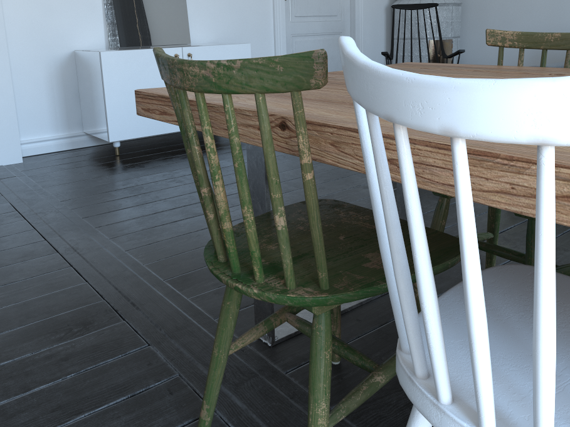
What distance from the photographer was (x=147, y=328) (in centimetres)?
167

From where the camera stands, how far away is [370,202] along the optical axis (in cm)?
271

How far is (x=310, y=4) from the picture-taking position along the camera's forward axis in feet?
17.2

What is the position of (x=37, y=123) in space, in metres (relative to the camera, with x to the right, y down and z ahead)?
(-1.80, -0.65, 3.94)

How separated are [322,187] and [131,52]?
171cm

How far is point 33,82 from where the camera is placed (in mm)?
3848

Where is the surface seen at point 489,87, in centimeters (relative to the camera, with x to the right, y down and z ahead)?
(15, -9, 41)

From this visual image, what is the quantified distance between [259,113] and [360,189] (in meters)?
2.21

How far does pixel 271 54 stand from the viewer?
5034 mm

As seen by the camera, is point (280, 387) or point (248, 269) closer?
point (248, 269)

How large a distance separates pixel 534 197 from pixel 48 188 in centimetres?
303

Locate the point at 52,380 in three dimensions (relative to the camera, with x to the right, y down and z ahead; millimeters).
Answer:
(-588, 419, 1452)

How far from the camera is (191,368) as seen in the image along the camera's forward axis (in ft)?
4.86

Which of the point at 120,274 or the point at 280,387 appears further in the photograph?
the point at 120,274

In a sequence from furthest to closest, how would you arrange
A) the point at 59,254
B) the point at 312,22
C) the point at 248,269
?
the point at 312,22, the point at 59,254, the point at 248,269

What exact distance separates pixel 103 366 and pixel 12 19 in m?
3.09

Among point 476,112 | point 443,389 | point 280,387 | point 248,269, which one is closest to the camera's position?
point 476,112

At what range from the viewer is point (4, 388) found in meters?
1.43

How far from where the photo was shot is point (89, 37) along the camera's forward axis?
13.1 feet

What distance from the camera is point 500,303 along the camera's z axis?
0.85m

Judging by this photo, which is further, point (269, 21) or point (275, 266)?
point (269, 21)

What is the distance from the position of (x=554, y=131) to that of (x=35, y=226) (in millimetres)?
2522

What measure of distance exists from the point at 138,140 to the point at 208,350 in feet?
10.2
